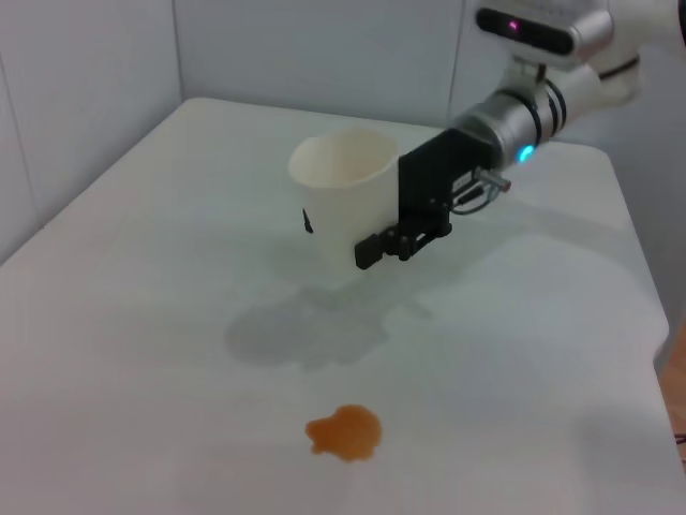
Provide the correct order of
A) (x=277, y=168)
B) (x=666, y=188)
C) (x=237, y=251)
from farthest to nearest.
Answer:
1. (x=666, y=188)
2. (x=277, y=168)
3. (x=237, y=251)

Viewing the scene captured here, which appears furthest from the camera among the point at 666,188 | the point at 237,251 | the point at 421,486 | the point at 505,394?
the point at 666,188

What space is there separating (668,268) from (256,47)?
2.216 feet

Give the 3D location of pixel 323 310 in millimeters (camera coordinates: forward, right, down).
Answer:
(569, -11, 44)

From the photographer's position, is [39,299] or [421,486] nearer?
[421,486]

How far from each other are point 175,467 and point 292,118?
601 millimetres

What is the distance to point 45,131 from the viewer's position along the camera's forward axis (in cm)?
66.1

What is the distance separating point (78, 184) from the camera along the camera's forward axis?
72.8 cm

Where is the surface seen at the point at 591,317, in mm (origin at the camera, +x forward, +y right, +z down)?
(589, 229, 51)

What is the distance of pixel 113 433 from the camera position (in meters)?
0.444

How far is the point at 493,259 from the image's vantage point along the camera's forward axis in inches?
25.90

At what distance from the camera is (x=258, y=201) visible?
72.2cm

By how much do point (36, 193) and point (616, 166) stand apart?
73.5cm

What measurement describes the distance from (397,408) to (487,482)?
8.2 cm

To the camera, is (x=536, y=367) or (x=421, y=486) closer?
(x=421, y=486)

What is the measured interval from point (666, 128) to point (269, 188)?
0.533 metres

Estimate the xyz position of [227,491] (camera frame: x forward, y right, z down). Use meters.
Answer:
(0.412, -0.068, 0.145)

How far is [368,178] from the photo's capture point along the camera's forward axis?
1.420 feet

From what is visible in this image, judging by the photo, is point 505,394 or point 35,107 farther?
point 35,107

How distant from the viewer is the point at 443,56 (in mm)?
881

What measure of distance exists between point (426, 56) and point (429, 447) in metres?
0.596

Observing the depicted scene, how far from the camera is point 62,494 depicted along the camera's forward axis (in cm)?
40.3

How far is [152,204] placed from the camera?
69.9 centimetres
